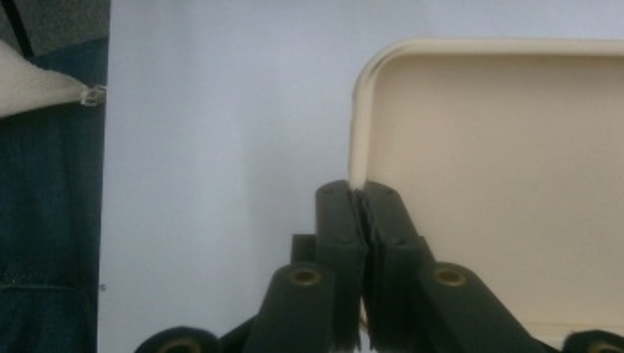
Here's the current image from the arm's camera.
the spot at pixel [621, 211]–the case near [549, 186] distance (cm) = 2.7
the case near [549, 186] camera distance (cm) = 13.6
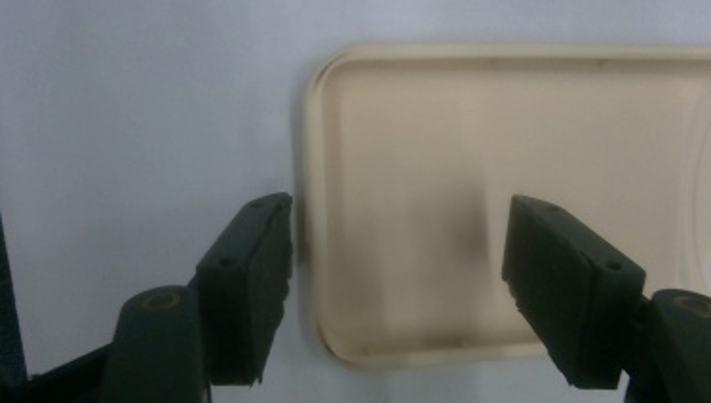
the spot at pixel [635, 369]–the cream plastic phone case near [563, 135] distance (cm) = 7.2
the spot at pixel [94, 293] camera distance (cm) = 11.0
